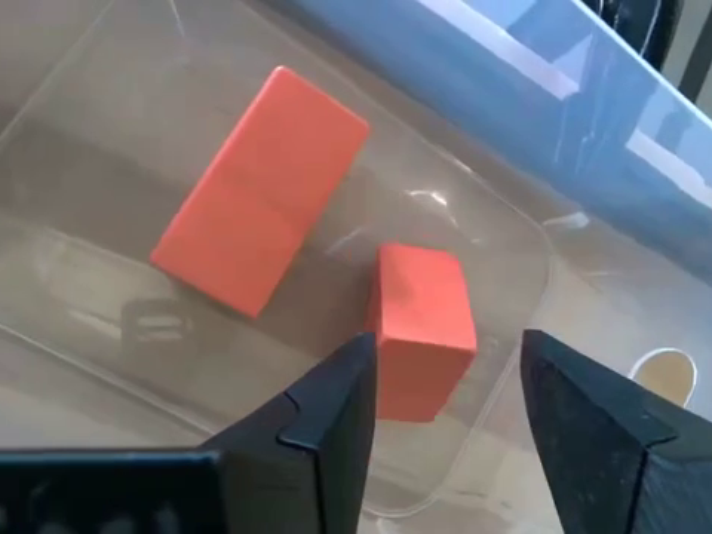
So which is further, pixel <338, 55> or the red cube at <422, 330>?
Pixel <338, 55>.
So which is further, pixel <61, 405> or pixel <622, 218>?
Pixel <622, 218>.
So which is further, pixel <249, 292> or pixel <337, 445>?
Pixel <249, 292>.
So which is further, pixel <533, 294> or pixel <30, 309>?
Pixel <533, 294>.
